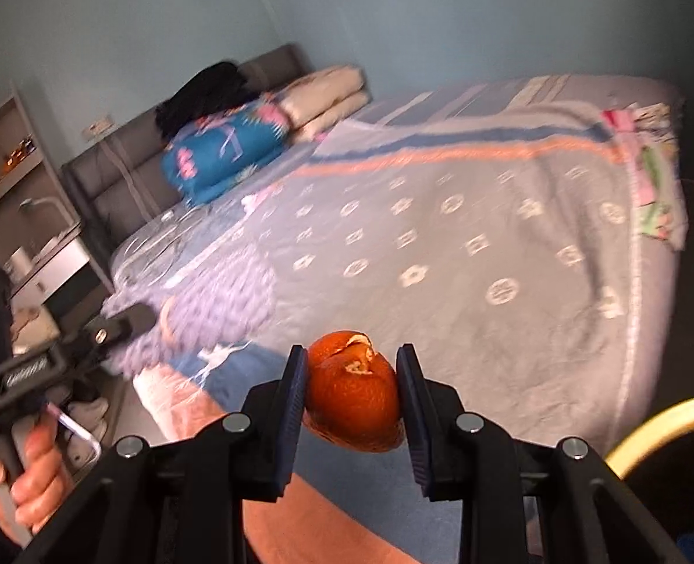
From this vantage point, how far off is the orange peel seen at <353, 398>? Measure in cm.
11.0

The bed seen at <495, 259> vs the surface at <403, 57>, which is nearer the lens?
bed seen at <495, 259>

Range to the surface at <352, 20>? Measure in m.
1.780

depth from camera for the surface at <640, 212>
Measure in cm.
42.9

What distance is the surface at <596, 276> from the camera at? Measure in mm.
397

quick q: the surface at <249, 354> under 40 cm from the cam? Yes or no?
no

